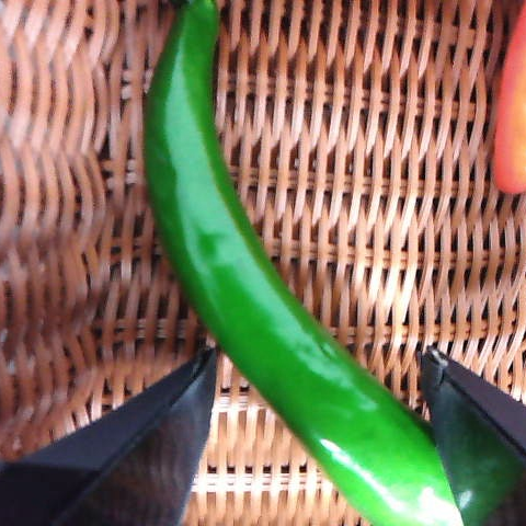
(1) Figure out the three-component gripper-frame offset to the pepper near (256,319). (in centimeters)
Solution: 1 left / 2 up / 1 back
